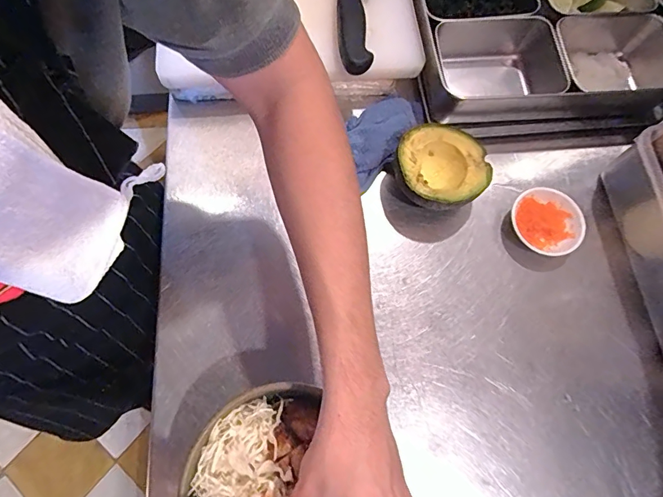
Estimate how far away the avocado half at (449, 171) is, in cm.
45.8
